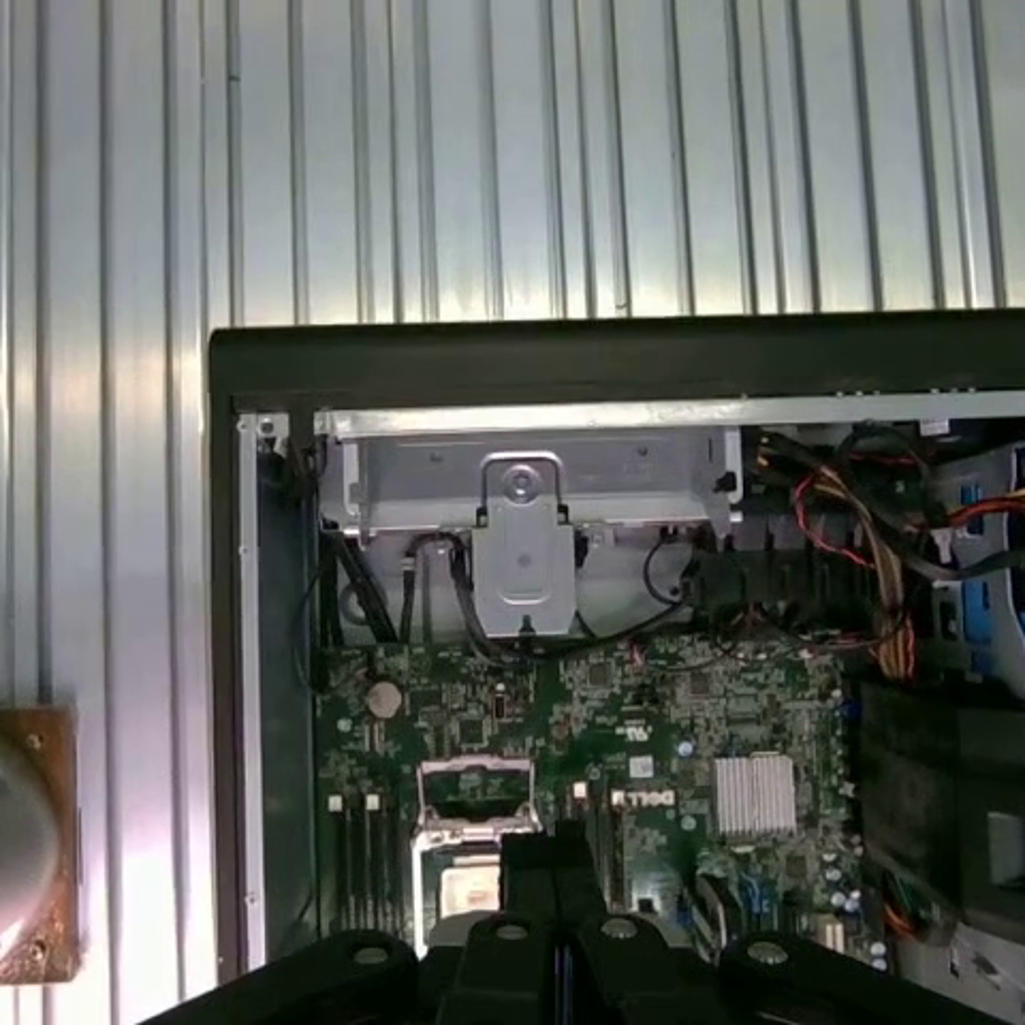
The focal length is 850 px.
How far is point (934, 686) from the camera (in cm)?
41.3
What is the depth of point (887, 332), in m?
0.349
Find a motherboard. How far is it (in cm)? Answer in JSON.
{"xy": [697, 757], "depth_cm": 48.6}
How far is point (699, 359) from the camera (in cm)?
34.7
